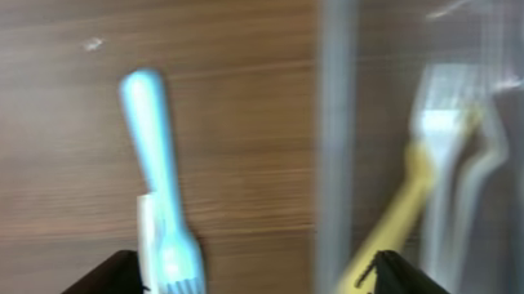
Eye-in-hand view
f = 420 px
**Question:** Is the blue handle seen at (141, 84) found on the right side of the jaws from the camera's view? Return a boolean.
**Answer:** false

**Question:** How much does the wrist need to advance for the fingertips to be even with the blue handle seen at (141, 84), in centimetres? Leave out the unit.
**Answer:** 17.6

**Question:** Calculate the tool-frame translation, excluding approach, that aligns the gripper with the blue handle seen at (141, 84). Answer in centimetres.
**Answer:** 7.5 to the left and 2.3 down

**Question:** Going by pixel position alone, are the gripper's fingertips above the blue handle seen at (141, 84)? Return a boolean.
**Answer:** false

